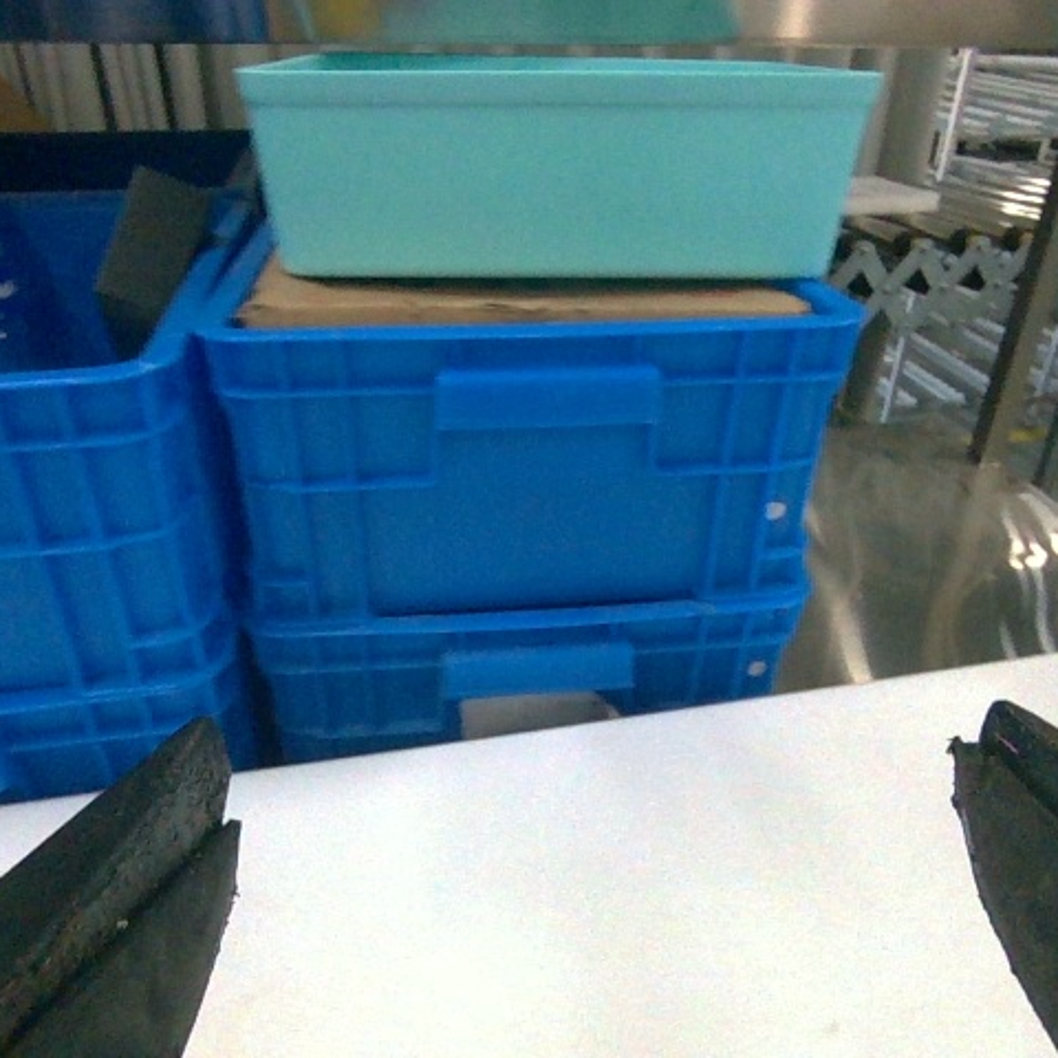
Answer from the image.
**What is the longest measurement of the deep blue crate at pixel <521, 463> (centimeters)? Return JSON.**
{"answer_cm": 29.2}

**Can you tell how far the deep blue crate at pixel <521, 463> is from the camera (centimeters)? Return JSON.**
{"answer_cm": 43.5}

